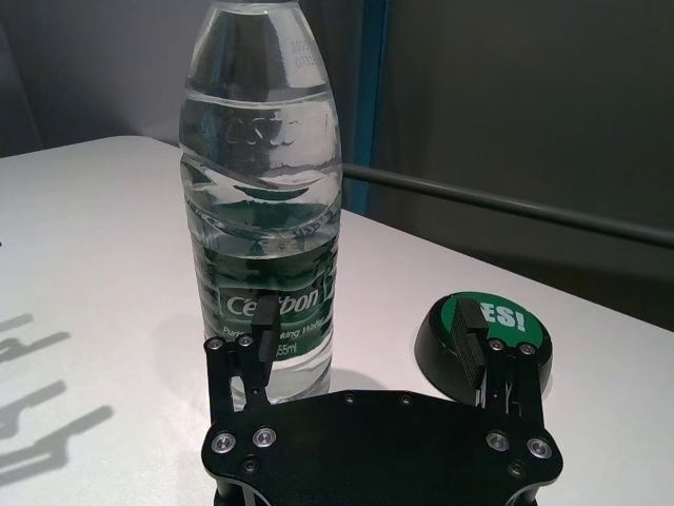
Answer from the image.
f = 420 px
the button at (484, 337) z distance from camera: 15.6 cm
line length the button at (484, 337) to the spot at pixel (16, 443): 25.1 cm
camera range to the spot at pixel (16, 443): 22.5 cm
range to the spot at pixel (230, 469): 9.7 cm
nearest pick (the spot at pixel (399, 232), the spot at pixel (656, 449)): The spot at pixel (656, 449)
estimated depth of the spot at pixel (628, 103): 65.2 cm
the spot at pixel (348, 43) depth from viewpoint: 80.2 cm
